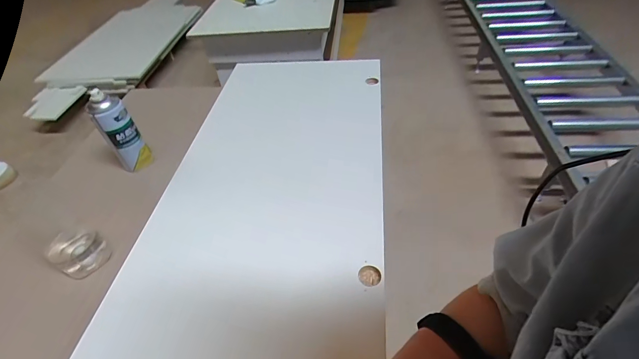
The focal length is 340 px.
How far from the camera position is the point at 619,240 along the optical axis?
0.673 feet

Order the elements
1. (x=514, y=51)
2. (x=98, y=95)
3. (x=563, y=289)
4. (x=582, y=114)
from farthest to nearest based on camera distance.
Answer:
(x=514, y=51)
(x=582, y=114)
(x=98, y=95)
(x=563, y=289)

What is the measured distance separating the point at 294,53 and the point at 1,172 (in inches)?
49.45

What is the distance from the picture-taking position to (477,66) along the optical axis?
2.59 meters

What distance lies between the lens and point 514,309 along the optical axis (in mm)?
285

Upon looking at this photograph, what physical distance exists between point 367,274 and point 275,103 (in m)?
0.77

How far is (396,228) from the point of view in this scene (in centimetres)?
205.3

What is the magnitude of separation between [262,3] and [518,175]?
66.84 inches

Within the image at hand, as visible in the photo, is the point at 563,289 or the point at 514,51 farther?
the point at 514,51

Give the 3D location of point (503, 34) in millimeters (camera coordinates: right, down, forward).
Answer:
(1095, -864, 2028)

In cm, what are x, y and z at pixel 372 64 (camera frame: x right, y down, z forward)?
(15.0, -32.9, 97.2)

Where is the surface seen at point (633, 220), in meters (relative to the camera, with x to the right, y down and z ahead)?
(0.185, 0.024, 0.201)

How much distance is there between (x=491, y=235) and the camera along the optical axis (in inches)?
78.88

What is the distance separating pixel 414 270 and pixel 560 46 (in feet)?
5.38

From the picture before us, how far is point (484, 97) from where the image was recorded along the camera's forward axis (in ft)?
7.67

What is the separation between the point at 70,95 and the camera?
2291 millimetres

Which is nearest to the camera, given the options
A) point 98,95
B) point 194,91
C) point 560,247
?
point 560,247

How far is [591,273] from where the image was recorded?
213 mm

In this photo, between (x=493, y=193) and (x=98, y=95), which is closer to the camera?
(x=98, y=95)

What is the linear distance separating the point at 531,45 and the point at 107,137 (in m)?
2.29

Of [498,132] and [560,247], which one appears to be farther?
[498,132]

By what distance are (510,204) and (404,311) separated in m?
0.89

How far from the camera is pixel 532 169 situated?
1.86 meters
